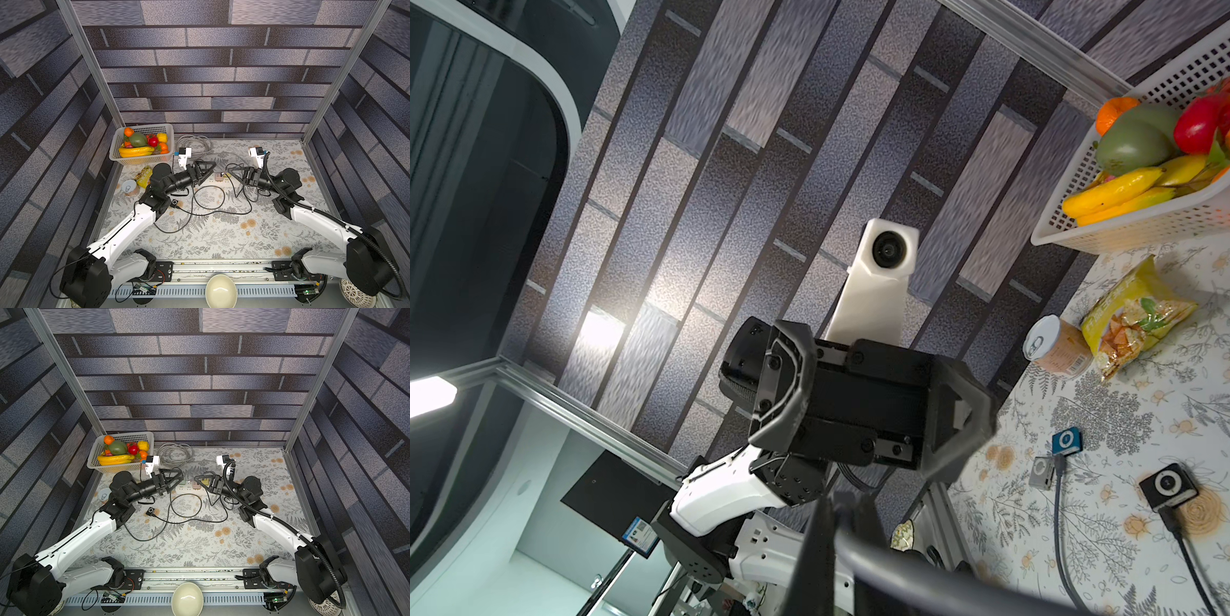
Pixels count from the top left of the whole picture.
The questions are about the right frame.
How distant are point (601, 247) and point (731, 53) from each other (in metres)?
0.430

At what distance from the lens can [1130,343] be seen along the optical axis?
42.5 cm

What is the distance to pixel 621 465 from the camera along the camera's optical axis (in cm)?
86.4

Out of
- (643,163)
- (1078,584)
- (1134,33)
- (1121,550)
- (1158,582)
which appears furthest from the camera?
(643,163)

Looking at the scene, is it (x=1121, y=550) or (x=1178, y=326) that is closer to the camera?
(x=1121, y=550)

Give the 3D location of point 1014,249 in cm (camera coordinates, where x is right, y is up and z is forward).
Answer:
(38.1, 10.6, 68.4)

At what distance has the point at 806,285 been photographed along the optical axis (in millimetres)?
722

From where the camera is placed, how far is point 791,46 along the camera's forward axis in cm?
67.1

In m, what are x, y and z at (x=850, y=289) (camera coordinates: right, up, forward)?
(0.020, 0.011, 0.225)

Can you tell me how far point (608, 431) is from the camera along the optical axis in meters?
0.785

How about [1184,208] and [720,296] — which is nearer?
[1184,208]

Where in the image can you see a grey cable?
[932, 578]

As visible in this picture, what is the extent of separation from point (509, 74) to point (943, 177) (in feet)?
7.914

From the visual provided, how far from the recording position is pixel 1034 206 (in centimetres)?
67.2

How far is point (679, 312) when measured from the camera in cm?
74.9

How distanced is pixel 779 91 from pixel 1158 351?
0.699 m

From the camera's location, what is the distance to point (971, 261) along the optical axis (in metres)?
0.693

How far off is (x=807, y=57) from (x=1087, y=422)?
2.366 ft
